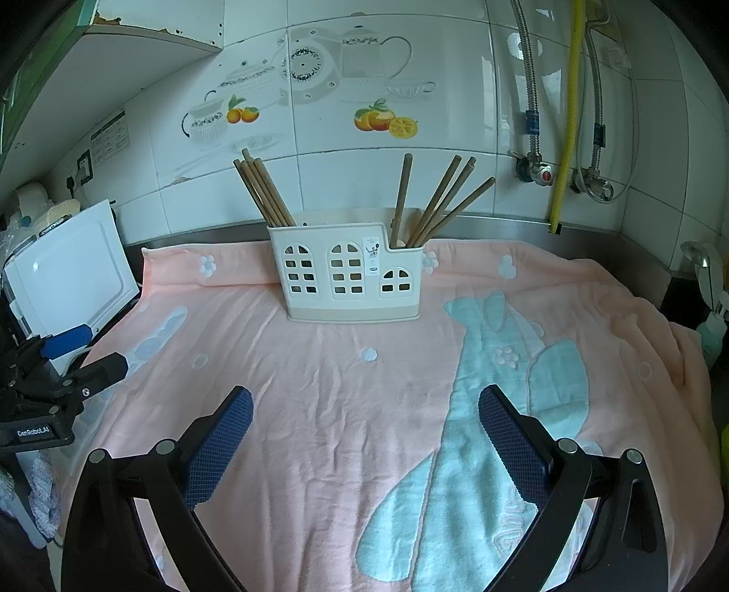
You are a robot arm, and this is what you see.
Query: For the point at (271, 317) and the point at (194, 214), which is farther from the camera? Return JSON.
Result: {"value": "point at (194, 214)"}
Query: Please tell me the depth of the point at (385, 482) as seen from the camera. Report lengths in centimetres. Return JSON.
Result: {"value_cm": 20.4}
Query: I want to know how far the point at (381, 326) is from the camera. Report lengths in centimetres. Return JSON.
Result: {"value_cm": 38.0}
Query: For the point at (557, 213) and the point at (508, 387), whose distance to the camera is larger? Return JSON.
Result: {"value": "point at (557, 213)"}
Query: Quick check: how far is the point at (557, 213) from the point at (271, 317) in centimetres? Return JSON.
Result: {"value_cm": 52.1}
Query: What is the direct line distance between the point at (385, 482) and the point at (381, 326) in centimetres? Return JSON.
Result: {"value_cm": 21.5}
